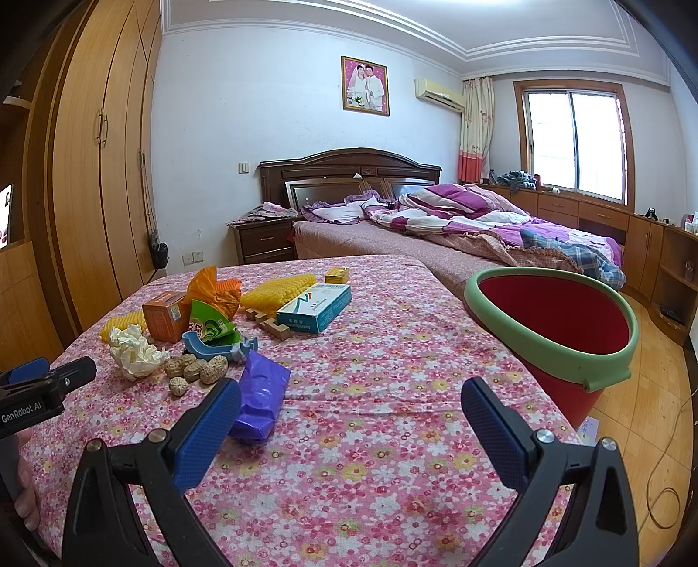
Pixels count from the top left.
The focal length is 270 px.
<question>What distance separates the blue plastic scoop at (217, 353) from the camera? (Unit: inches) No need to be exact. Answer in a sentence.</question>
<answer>The camera is 8 inches from the blue plastic scoop at (217, 353).</answer>
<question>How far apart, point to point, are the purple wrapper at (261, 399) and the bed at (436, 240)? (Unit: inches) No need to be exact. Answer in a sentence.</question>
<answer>I'd say 44 inches.</answer>
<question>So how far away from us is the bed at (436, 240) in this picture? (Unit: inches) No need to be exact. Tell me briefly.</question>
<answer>Around 44 inches.</answer>
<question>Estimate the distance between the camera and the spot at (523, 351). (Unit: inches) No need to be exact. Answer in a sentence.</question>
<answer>The camera is 8 inches from the spot at (523, 351).</answer>
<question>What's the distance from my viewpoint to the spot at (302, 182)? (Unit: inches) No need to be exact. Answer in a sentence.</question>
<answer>It's about 82 inches away.</answer>
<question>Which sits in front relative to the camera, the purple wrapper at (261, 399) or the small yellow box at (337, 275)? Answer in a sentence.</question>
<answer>The closer one is the purple wrapper.</answer>
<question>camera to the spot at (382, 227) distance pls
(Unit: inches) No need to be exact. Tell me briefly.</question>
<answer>Close to 63 inches.</answer>
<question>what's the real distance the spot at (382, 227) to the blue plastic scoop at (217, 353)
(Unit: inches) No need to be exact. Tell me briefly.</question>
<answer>Straight line: 60 inches.</answer>
